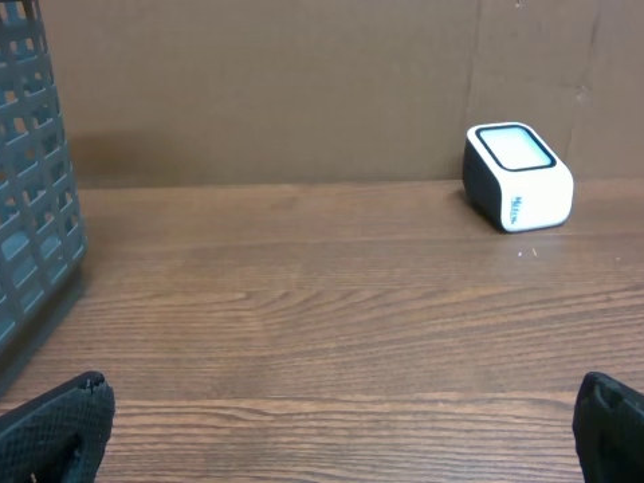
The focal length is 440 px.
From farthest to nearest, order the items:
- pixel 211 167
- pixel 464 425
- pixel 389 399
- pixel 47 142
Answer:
pixel 211 167 > pixel 47 142 > pixel 389 399 > pixel 464 425

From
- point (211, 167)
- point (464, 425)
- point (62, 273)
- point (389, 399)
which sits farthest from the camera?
point (211, 167)

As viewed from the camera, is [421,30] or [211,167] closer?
[421,30]

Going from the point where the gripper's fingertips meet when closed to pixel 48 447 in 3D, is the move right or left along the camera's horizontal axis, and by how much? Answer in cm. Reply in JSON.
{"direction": "left", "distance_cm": 4.9}

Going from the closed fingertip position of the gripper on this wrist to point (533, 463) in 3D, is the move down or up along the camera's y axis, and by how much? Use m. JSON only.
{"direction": "down", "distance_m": 0.097}

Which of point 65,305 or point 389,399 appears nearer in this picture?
point 389,399

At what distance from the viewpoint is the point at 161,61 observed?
1.889 ft

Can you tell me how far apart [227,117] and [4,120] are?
33.4 cm

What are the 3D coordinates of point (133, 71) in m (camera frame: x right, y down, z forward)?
(-0.250, -0.226, 0.585)

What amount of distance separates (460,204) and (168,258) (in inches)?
13.91

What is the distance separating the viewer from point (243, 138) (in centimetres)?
61.8

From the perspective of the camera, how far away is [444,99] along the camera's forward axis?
0.57 m

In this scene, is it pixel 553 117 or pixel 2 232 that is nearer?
pixel 2 232

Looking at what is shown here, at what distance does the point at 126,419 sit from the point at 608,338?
0.36 meters

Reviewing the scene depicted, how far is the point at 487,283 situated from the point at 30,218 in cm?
38.1

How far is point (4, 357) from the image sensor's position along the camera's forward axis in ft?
1.04

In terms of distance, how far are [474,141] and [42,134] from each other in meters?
0.42

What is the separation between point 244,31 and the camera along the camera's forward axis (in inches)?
21.65

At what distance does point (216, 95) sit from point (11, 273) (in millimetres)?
368

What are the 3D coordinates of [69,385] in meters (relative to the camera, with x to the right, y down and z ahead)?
(-0.048, 0.028, 0.084)

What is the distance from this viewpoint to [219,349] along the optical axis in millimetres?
345

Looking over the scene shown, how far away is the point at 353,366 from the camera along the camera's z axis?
323 mm

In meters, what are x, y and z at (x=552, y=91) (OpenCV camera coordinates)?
(0.299, -0.194, 0.552)

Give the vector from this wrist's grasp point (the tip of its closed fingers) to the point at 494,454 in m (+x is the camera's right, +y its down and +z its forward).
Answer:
(0.101, 0.094, 0.161)

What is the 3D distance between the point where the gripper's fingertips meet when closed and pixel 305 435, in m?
0.20

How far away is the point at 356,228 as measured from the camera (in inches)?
19.81

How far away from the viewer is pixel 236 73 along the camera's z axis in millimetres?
575
